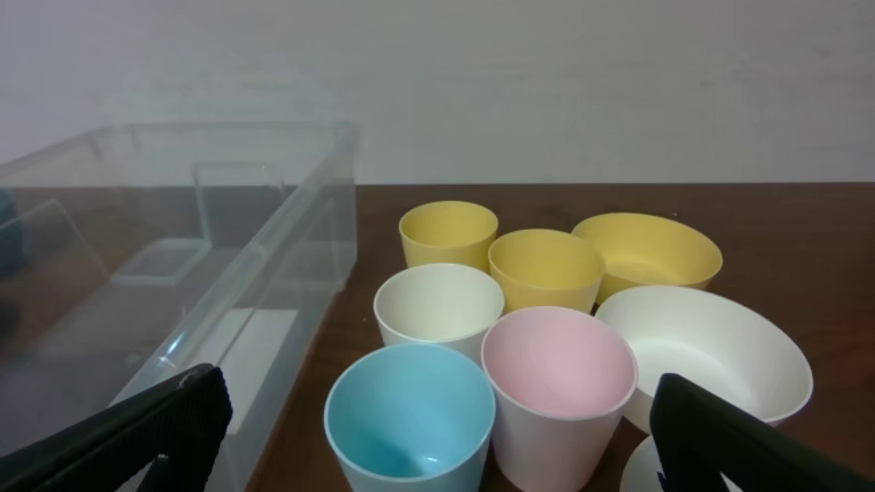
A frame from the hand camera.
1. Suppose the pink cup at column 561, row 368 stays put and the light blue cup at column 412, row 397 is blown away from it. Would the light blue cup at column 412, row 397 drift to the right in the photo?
no
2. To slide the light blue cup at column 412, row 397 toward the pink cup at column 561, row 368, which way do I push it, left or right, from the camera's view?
right
